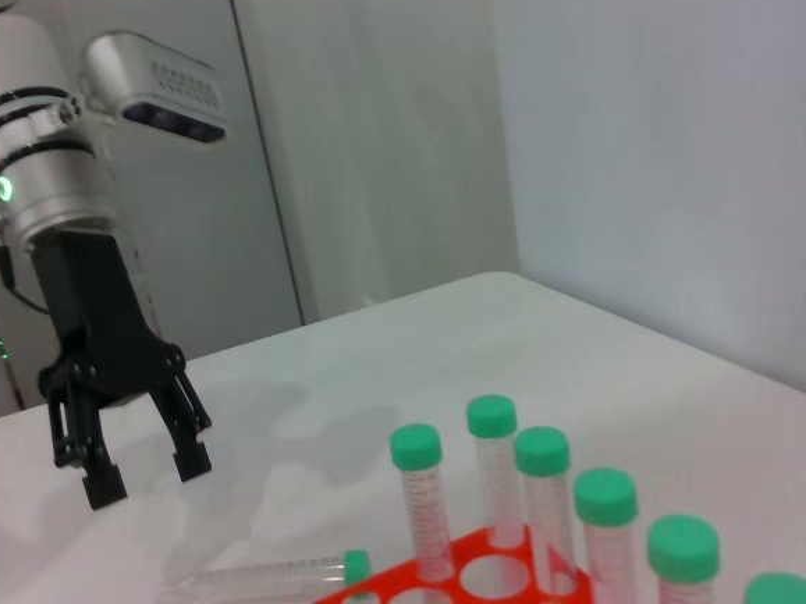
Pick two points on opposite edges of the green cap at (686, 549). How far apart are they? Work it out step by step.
Actual size ≈ 2.2 cm
Opposite edges: (648, 549), (718, 549)
Size in pixels = 718 - 648 = 70 px
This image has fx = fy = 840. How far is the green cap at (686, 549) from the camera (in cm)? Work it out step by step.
Distance from the camera = focal length · actual size / size in pixels = 840 · 2.2 / 70 = 26.4 cm
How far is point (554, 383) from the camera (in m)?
0.674
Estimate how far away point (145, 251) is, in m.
2.137
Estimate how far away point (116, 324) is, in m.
0.463
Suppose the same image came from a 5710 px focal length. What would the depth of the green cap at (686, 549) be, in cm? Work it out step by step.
Distance from the camera = focal length · actual size / size in pixels = 5710 · 2.2 / 70 = 179.5 cm
